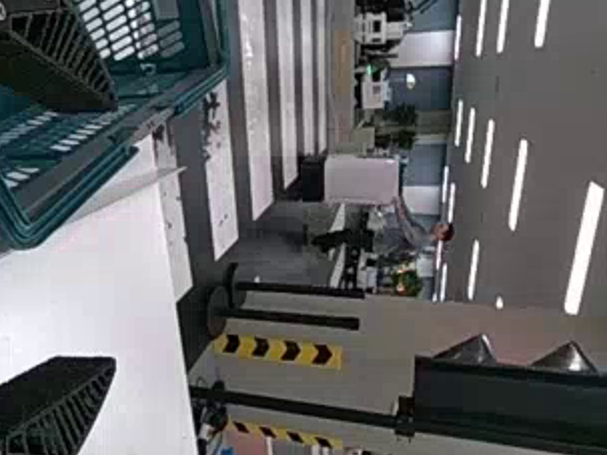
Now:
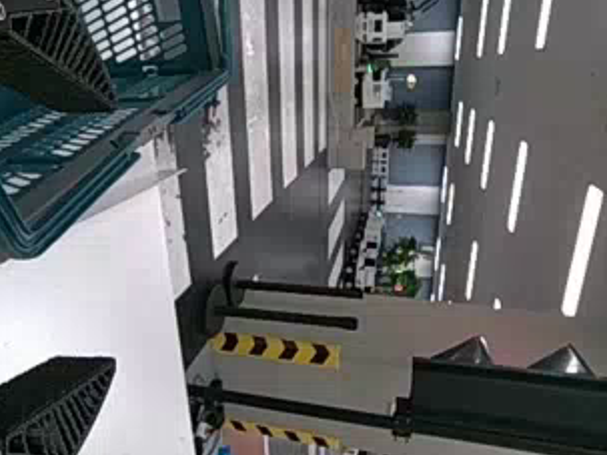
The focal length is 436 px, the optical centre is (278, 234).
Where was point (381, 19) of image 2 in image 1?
[380, 19]
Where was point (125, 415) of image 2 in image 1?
[127, 414]
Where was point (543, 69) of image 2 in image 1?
[543, 67]
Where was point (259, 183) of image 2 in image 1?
[259, 185]
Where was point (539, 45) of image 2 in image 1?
[539, 43]
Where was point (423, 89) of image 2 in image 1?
[423, 89]
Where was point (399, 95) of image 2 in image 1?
[399, 95]
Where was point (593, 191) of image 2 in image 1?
[594, 188]
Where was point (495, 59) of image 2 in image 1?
[495, 58]
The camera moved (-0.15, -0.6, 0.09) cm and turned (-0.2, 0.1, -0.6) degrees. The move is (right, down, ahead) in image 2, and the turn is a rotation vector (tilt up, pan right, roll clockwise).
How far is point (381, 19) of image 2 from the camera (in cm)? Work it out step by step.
Match in image 1: (380, 19)
Lens distortion: small
Corrected for the turn = (380, 19) rotated by (0.2, -0.1, 0.6) degrees = (382, 18)
Parallax in x = 382 - 381 = 1 px, too small to triangulate
Estimated depth ~ 809.7 cm
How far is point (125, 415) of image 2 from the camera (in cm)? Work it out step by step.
Match in image 1: (127, 414)
Lens distortion: small
Corrected for the turn = (127, 414) rotated by (0.2, -0.1, 0.6) degrees = (124, 411)
Parallax in y = 411 - 415 = -4 px, too small to triangulate
Estimated depth ~ 55.4 cm
